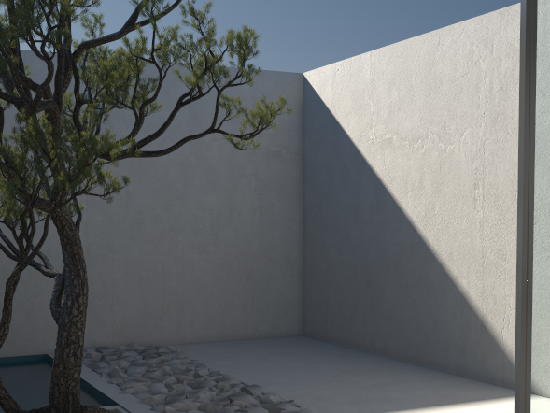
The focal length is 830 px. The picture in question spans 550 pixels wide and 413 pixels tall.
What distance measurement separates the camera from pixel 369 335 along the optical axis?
25.0 feet

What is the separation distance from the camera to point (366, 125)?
25.3 feet

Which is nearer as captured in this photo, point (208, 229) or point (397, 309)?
point (397, 309)

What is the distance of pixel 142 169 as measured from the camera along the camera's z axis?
26.1 feet

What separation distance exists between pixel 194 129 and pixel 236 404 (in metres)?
3.60

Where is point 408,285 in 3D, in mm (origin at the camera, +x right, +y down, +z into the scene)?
(1147, 679, 7095)

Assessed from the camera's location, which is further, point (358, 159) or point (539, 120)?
point (358, 159)

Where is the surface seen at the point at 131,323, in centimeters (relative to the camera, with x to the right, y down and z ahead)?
(-139, 113, 787)

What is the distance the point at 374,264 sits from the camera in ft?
24.8

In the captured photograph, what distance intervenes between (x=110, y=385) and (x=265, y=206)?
3045 mm

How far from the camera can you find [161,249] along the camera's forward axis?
8021mm

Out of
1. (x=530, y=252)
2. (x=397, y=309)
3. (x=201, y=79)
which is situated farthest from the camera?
(x=397, y=309)

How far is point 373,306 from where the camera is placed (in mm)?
7567

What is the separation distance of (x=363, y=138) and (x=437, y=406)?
10.1 ft

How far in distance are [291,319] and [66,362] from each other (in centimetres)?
433

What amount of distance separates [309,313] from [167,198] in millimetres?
1928

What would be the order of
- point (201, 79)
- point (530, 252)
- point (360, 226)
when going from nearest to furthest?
point (530, 252)
point (201, 79)
point (360, 226)

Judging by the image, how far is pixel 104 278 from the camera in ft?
25.4

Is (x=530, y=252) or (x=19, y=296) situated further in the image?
(x=19, y=296)

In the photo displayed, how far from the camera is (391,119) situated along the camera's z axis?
7.35 m

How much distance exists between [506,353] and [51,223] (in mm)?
4141

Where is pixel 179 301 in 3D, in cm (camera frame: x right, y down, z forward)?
(-94, 94, 810)

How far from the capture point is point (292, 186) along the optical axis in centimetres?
870
